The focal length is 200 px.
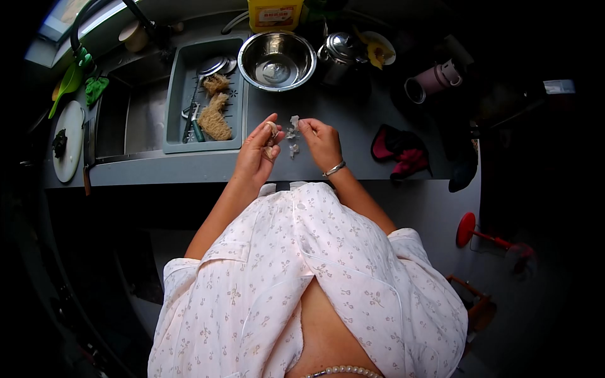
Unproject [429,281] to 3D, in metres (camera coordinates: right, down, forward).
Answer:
(0.183, 0.129, 0.190)

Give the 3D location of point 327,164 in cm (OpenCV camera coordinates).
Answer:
(6.5, -4.2, 36.7)

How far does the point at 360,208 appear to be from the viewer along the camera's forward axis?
0.35 m

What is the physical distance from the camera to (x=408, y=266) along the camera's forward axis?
235 mm

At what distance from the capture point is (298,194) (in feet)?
1.05

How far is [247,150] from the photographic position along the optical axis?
0.36 metres

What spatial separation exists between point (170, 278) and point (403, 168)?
2.185 ft

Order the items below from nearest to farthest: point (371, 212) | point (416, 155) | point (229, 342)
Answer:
point (229, 342) < point (371, 212) < point (416, 155)

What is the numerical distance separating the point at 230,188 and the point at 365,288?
280 mm

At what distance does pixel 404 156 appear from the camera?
0.54m

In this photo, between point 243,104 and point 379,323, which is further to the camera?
point 243,104

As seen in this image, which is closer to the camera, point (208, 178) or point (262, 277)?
point (262, 277)

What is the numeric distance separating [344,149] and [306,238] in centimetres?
37.6

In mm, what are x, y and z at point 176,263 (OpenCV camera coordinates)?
(-199, 132, 267)

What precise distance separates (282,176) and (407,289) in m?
0.43

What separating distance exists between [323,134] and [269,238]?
0.23 metres

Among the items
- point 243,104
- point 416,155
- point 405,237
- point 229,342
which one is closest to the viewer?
point 229,342

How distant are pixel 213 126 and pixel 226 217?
1.026 ft

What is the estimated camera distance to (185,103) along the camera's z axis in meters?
0.55

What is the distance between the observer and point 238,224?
249mm

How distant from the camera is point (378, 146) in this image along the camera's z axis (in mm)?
544

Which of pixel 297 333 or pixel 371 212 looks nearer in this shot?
pixel 297 333

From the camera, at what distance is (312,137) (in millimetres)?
372
